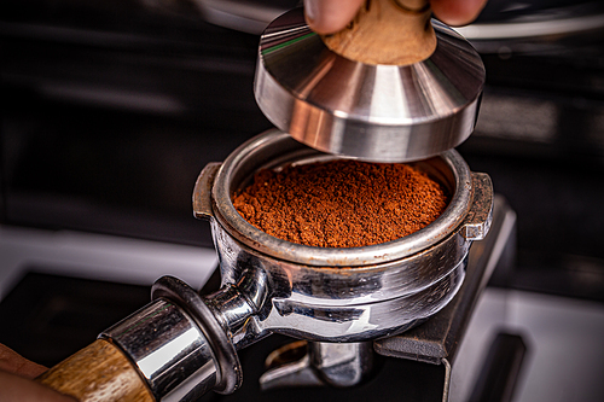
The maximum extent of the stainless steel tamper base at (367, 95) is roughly 2.2 inches.
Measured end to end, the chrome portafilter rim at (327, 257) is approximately 2.8 inches.
